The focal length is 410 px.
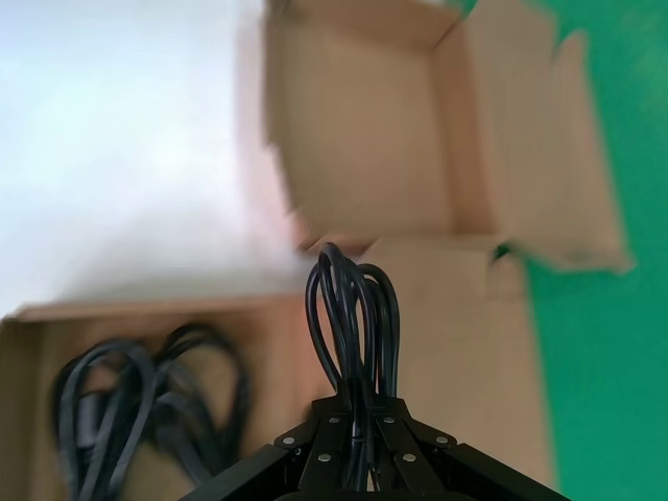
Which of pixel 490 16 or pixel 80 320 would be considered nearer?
pixel 80 320

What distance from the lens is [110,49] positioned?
32.3 cm

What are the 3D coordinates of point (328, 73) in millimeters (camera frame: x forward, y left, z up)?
(393, 8, 172)

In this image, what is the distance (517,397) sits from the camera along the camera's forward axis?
35.8cm

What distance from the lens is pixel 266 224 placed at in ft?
1.114

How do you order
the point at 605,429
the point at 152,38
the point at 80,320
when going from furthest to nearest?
the point at 605,429 > the point at 152,38 > the point at 80,320

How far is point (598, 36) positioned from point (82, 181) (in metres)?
0.651

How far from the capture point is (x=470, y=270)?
344mm

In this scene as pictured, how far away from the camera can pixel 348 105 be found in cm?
39.3

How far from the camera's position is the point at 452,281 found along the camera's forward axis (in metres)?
0.339

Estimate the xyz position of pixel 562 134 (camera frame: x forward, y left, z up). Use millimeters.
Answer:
(471, -263, 138)

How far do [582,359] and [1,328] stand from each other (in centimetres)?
47.7

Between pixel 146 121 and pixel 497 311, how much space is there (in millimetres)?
339

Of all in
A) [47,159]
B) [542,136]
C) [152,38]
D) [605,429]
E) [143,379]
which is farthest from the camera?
[542,136]

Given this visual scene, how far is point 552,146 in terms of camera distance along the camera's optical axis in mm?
452

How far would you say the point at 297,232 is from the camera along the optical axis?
324mm

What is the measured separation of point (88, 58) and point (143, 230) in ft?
0.473

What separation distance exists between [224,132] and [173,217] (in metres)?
0.087

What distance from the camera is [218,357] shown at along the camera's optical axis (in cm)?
29.5

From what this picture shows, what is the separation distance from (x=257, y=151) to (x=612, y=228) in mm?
411

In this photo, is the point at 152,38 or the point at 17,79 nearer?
the point at 17,79

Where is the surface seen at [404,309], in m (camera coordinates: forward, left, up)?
(0.321, -0.054, -0.045)

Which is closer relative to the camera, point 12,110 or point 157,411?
point 157,411
